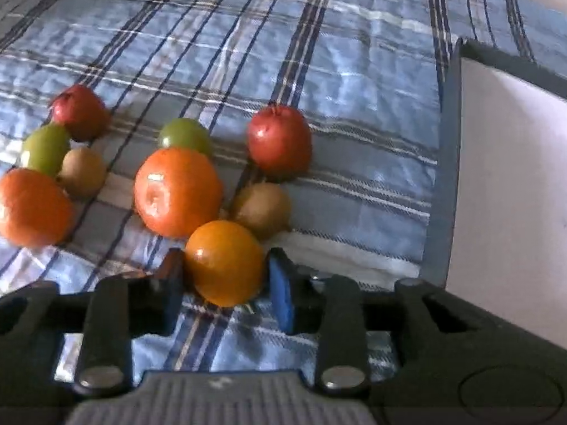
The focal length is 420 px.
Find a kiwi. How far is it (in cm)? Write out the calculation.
Position in the image: (262, 209)
Opposite edges: (242, 192), (288, 227)
Size in pixels = √((288 − 242)² + (227 − 192)²) = 58 px
True size ≈ 2.5 cm
Depth = focal length × true size / size in pixels = 420 × 2.5 / 58 = 18.1 cm
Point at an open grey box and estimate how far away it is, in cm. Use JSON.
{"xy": [551, 205], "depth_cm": 17.8}
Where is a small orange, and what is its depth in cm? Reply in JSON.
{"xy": [225, 262], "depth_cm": 13.1}
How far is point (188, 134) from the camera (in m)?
0.196
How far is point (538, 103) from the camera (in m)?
0.210
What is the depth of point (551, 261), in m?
0.156
